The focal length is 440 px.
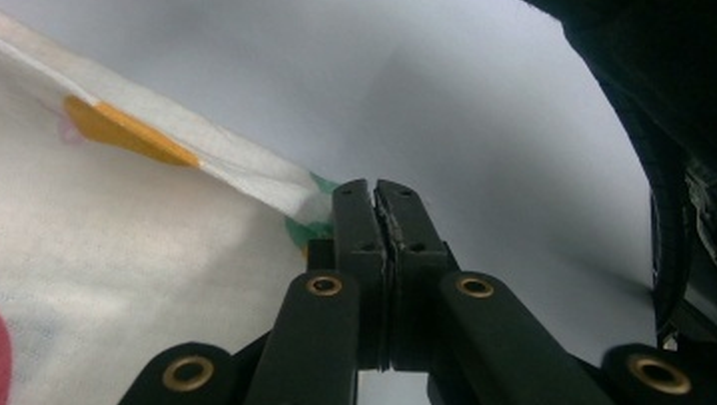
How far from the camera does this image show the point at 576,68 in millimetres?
267

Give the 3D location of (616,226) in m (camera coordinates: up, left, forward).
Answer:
(-0.011, -0.121, 0.211)

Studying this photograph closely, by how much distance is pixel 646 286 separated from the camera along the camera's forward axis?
0.662ft

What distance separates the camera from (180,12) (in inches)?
5.37

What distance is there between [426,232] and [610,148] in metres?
0.201

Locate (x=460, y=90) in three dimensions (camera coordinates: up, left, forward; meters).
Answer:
(0.050, -0.045, 0.196)

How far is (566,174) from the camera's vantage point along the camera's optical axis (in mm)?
209

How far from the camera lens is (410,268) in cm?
8.1

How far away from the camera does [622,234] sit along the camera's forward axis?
211 millimetres

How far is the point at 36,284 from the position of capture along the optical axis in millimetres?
90

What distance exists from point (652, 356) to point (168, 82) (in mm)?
127

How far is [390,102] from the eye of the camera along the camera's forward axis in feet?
0.553

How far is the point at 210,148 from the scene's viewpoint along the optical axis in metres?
0.102

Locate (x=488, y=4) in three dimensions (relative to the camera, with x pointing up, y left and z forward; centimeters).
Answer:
(11.3, -7.4, 24.7)

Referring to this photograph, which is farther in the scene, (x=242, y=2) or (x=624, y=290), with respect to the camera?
(x=624, y=290)

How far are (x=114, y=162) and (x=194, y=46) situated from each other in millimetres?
56

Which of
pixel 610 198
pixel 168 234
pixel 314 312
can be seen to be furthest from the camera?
pixel 610 198

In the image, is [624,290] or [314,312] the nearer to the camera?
[314,312]

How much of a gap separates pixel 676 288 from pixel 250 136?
191 millimetres

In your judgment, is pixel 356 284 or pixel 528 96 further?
pixel 528 96

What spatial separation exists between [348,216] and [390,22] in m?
0.130

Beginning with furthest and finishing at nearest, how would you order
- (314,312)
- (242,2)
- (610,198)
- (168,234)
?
1. (610,198)
2. (242,2)
3. (168,234)
4. (314,312)

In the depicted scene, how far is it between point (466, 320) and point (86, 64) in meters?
0.116
